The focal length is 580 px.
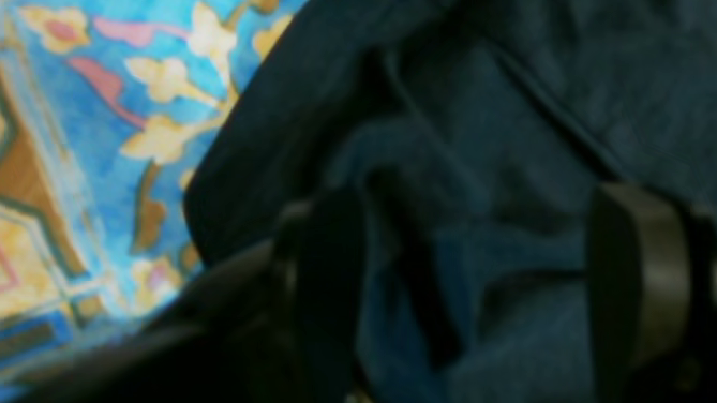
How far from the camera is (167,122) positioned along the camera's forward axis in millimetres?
178

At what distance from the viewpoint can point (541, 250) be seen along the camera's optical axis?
6.91 inches

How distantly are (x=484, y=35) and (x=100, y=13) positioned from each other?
10.7 centimetres

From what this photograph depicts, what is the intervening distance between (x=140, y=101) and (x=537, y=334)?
130mm

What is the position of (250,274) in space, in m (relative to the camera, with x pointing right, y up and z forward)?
(-0.015, -0.011, 0.091)

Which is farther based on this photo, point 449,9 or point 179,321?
point 449,9

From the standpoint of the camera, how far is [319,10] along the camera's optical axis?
0.608ft

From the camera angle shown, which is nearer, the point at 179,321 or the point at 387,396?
the point at 179,321

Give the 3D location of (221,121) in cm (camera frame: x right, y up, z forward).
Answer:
(-3.6, 2.2, 18.0)

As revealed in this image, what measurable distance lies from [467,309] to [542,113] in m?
0.069

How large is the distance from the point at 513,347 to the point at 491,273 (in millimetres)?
24

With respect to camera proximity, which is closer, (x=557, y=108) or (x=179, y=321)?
(x=179, y=321)

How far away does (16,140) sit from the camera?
172 mm

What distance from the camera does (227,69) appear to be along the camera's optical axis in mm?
182

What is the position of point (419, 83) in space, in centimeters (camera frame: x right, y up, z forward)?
(1.9, 3.6, 18.2)

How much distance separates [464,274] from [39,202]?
4.41 inches

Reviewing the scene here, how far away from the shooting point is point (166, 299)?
17.0 centimetres

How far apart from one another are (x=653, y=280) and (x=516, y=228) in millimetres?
104

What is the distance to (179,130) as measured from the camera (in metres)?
0.178

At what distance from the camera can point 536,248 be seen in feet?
0.576

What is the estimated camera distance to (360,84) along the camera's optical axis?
0.182m
